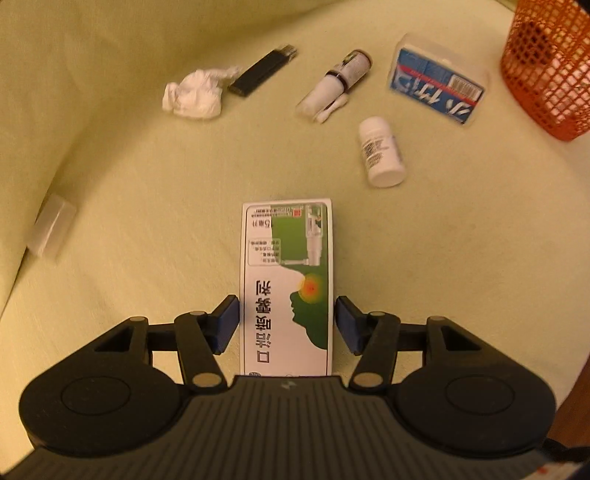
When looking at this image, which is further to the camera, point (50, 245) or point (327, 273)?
point (50, 245)

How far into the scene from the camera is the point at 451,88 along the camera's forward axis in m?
0.172

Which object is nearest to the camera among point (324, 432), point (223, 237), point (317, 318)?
point (324, 432)

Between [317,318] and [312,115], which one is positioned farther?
[312,115]

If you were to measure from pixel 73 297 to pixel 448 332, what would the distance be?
0.982ft

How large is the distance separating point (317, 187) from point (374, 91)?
0.364 ft

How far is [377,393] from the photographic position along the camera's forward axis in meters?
0.058

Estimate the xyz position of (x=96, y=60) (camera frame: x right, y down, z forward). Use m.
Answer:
(-0.157, -0.144, 0.152)

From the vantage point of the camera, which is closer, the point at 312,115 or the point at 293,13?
the point at 312,115

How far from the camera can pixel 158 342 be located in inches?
3.41

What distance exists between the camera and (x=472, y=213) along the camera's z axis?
0.176 m

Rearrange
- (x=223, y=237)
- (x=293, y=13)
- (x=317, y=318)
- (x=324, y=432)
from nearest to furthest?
(x=324, y=432) < (x=317, y=318) < (x=223, y=237) < (x=293, y=13)

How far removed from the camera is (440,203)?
0.602ft

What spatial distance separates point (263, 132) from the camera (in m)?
0.222

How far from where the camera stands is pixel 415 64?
6.83 inches

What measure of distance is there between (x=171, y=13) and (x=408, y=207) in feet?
0.829

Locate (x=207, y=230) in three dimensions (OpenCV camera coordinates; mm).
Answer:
(-62, -6, 206)

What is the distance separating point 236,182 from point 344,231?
0.298 feet

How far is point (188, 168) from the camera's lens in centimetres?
22.4

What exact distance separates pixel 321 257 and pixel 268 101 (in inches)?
6.36

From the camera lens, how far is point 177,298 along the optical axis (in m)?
0.197

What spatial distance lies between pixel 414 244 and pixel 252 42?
10.32 inches

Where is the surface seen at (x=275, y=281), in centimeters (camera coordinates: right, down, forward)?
(-0.7, 2.3, 14.7)
